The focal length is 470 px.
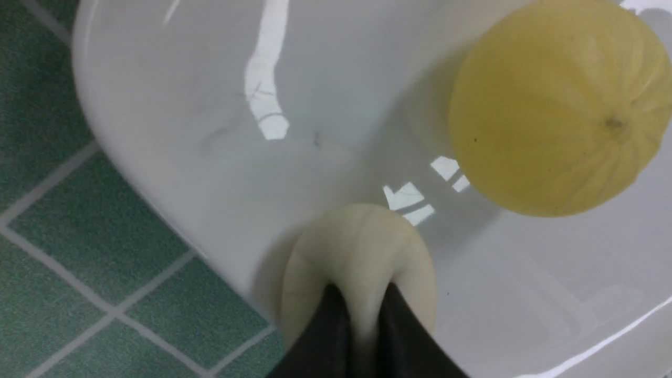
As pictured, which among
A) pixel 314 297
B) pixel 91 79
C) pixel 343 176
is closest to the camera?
pixel 91 79

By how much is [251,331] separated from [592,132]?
117mm

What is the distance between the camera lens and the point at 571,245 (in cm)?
17.6

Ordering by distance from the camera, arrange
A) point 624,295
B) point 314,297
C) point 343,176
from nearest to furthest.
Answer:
point 314,297 → point 343,176 → point 624,295

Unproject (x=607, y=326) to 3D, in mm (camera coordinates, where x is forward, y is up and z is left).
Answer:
(200, -55, -113)

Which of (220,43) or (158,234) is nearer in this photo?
(220,43)

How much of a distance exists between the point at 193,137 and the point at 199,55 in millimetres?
18

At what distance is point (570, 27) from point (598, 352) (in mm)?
156

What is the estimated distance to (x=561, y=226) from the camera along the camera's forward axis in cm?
17.1

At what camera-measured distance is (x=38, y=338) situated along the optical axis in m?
0.140

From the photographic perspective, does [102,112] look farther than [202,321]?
No

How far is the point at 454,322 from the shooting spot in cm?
17.6

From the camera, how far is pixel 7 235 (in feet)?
0.409

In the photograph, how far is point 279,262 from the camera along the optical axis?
0.428 ft

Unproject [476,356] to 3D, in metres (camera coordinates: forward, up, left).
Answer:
(0.185, -0.063, -0.054)

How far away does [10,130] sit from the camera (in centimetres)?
11.4

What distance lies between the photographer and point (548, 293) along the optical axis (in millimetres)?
184

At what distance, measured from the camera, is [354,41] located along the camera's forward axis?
0.122 metres

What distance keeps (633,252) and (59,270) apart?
0.657ft

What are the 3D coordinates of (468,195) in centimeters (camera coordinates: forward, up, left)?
(15.5, 0.0, -4.2)

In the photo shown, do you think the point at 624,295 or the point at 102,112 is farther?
the point at 624,295

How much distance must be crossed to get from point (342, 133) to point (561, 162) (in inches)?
2.21

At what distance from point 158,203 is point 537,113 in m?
0.088
